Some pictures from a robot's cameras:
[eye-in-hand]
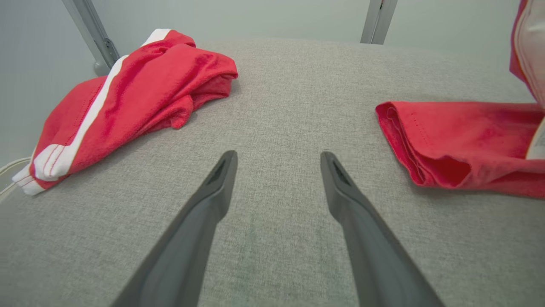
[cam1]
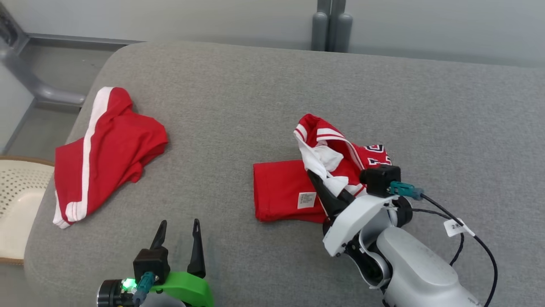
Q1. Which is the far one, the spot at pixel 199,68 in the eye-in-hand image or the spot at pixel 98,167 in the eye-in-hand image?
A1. the spot at pixel 199,68 in the eye-in-hand image

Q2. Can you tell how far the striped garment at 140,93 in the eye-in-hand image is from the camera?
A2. 20.4 centimeters

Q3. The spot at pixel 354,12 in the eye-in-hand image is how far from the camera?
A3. 60.3 centimeters

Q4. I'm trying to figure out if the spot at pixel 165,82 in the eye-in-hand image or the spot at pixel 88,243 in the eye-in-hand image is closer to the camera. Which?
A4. the spot at pixel 88,243 in the eye-in-hand image

